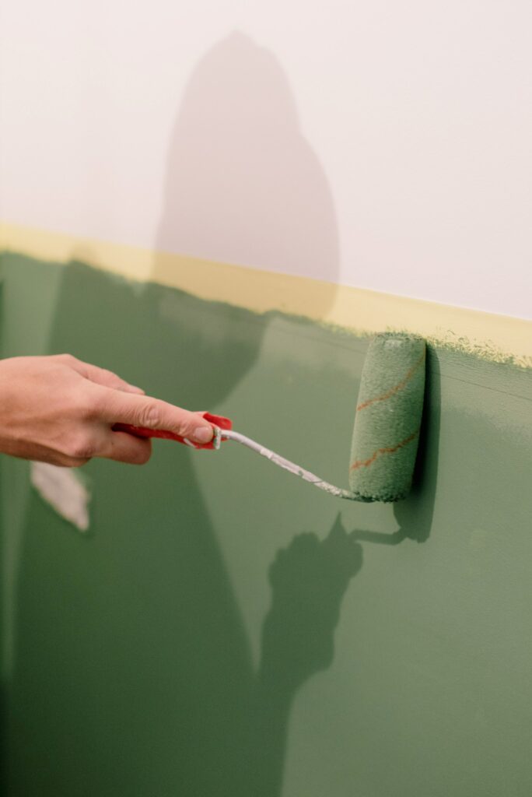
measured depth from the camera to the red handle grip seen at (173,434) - 29.2 inches
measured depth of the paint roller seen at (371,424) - 27.6 inches
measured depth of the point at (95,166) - 37.9 inches
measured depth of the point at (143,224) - 36.3 inches
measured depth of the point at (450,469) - 27.5 inches
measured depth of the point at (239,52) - 31.4 inches
